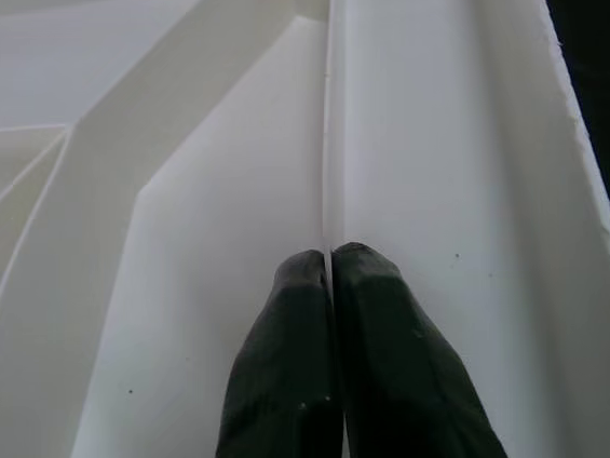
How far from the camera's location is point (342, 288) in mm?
77

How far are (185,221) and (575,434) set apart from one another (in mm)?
114

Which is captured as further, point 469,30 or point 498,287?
point 469,30

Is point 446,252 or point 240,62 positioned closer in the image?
point 446,252

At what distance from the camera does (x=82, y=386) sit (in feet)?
0.377

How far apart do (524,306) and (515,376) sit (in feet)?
0.054

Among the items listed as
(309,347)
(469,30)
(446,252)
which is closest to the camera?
(309,347)

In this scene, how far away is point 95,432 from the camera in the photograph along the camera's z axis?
0.356 ft

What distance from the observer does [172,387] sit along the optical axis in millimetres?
110

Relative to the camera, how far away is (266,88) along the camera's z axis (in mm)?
162

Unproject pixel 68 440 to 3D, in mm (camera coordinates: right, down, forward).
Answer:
(-62, 55, 110)

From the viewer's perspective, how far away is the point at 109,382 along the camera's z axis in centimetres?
11.5

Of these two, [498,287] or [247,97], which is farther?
[247,97]

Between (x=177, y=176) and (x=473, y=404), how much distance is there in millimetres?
119

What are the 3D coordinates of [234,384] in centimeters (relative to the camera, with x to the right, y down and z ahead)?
(-1.1, 2.4, 6.5)

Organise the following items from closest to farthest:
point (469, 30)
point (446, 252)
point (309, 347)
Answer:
point (309, 347)
point (446, 252)
point (469, 30)

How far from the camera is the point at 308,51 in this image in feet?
0.549

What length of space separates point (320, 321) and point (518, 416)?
0.054 m

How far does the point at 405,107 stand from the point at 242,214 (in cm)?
6.4

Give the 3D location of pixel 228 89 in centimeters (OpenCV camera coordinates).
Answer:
(-2.9, -5.3, 16.3)

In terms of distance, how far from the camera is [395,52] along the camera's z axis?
15.6 centimetres

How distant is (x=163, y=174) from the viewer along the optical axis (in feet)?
0.494
